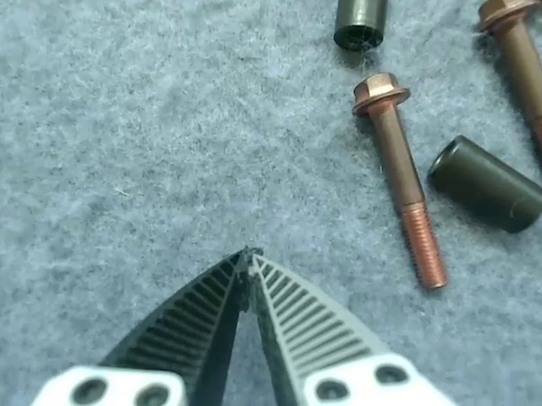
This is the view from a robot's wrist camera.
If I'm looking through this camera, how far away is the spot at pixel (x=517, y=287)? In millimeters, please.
~133 mm.
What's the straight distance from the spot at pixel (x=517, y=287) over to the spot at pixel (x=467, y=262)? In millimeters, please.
~18 mm.
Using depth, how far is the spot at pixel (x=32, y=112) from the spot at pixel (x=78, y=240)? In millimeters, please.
~55 mm.
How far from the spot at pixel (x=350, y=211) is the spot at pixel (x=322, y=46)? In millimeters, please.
~64 mm.
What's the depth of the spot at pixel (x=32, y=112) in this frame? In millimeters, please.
~150 mm.
